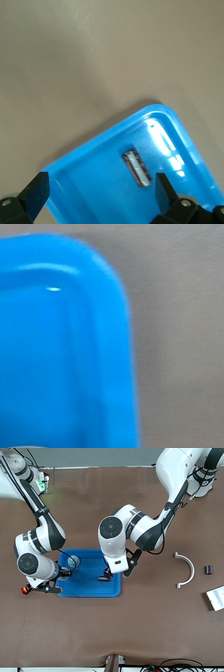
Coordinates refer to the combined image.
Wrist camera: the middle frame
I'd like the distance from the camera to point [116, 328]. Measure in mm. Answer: 185 mm
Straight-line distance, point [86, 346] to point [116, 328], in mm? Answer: 28 mm
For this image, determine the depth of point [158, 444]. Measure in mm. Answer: 234 mm
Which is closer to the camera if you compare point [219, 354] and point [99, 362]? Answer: point [99, 362]
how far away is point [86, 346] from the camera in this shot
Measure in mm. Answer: 208 mm
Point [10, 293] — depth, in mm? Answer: 205 mm
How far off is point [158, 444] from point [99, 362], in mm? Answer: 73 mm
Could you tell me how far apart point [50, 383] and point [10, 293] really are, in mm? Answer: 51 mm
